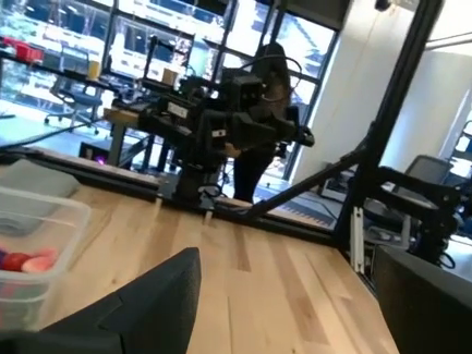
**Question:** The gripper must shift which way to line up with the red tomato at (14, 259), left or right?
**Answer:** Left.

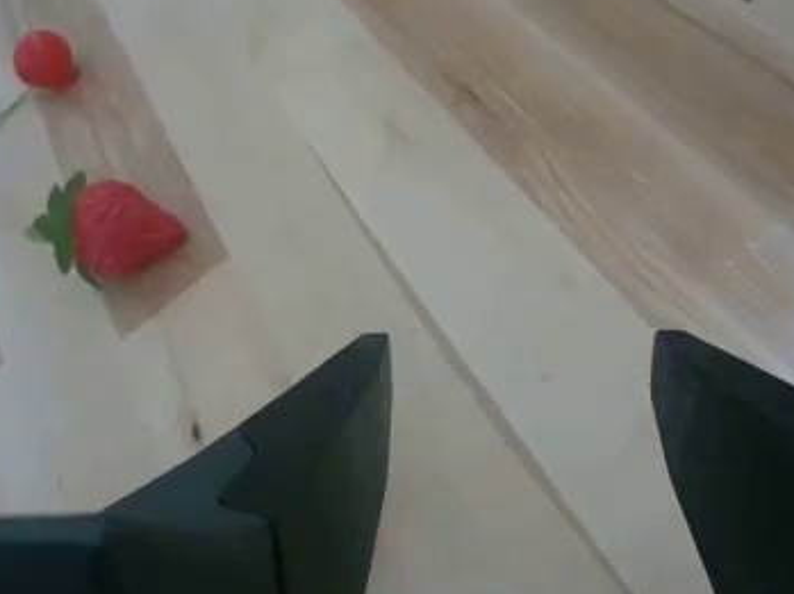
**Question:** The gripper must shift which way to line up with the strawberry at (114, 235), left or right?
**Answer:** Left.

